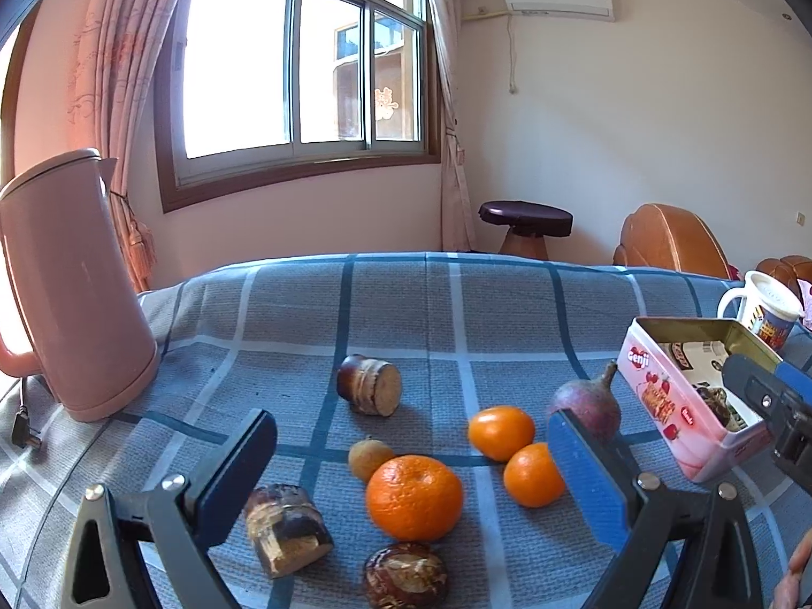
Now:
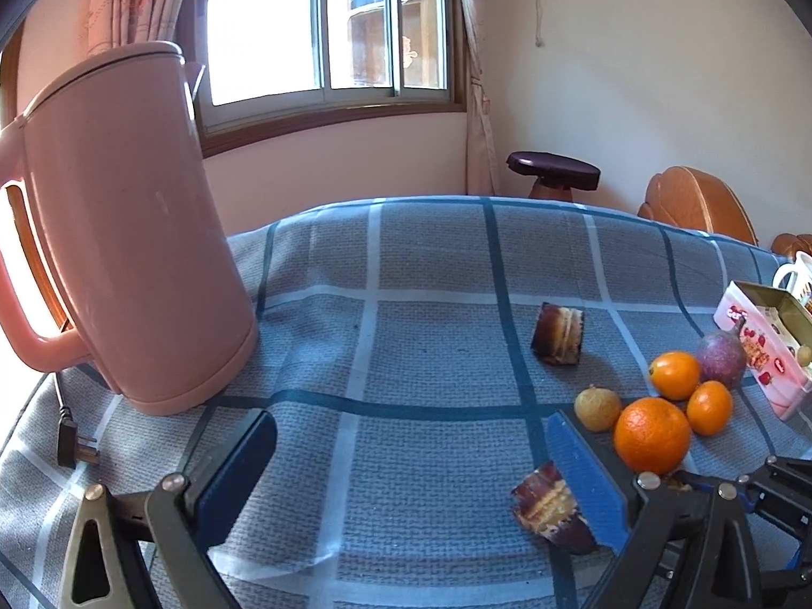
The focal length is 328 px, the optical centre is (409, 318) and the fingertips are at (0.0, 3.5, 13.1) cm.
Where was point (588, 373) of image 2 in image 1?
[396, 425]
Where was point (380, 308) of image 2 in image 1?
[238, 356]
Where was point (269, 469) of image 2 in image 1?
[118, 458]
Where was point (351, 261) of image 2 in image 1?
[227, 316]
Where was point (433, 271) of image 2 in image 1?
[283, 326]
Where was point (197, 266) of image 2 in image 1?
[107, 316]
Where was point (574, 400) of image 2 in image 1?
[351, 450]
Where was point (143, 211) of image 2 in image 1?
[71, 277]
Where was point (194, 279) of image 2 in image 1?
[105, 325]
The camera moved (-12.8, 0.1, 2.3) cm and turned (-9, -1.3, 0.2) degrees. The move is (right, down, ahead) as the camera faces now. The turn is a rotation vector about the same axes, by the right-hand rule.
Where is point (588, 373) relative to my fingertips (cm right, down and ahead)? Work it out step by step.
In image 1: (396, 425)
Lens distortion: too large to triangulate
Depth ≈ 20.1 cm
Right of the camera ≈ 12.4 cm
Down from the camera ≈ 3.8 cm
Offset = (right, down, depth) − fingertips = (12.4, 3.8, 20.1) − (0.0, 3.5, 13.1) = (12.4, 0.3, 7.0) cm
Between the fingers? no
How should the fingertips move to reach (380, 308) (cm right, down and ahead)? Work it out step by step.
In image 1: (238, 356)
Lens distortion: too large to triangulate
Depth ≈ 25.2 cm
Right of the camera = (x − centre x) × depth ÷ focal length = (380 − 409) × 25.2 ÷ 328 = -2.2 cm
Down from the camera = (y − centre y) × depth ÷ focal length = (308 − 318) × 25.2 ÷ 328 = -0.8 cm
Offset = (right, down, depth) − fingertips = (-2.2, -0.8, 25.2) − (0.0, 3.5, 13.1) = (-2.2, -4.3, 12.1) cm
Between the fingers? no
